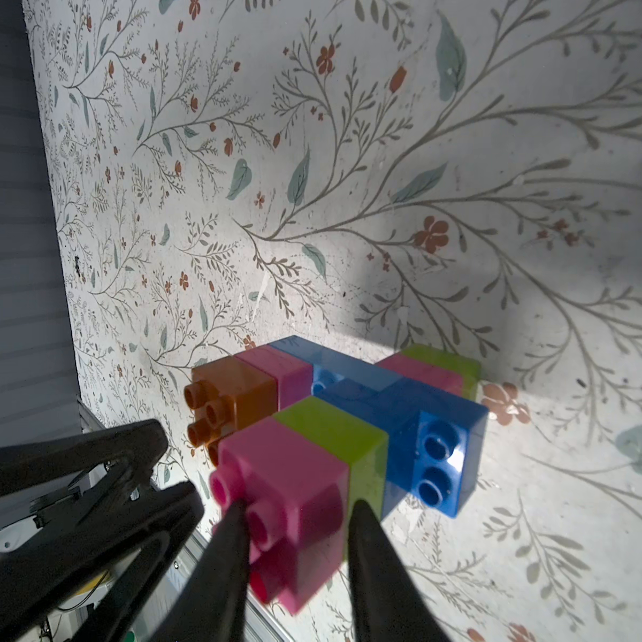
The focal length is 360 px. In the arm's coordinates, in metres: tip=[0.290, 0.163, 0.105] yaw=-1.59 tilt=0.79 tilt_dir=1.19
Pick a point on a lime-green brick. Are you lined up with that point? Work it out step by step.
Lime-green brick: pixel (335, 431)
Going straight down, the gripper lands at: (307, 519)
Error right in the image ~ -0.004 m
Error up in the image ~ 0.015 m
Image right, in the arm's axes = (cos(yaw), sin(yaw)) = (cos(-1.59), sin(-1.59)) = (-0.019, -1.000)
Image up, in the arm's axes = (-sin(yaw), cos(yaw)) = (1.000, -0.019)
Move = error right * image right + error up * image up = -0.004 * (-0.019, -1.000) + 0.015 * (1.000, -0.019) = (0.015, 0.004) m
Goal = tip + move = (0.290, 0.163) + (0.015, 0.004) = (0.305, 0.167) m
Length of the move = sqrt(0.015**2 + 0.004**2) = 0.016 m
Lined up (within 0.02 m)? 0.016 < 0.02, so yes
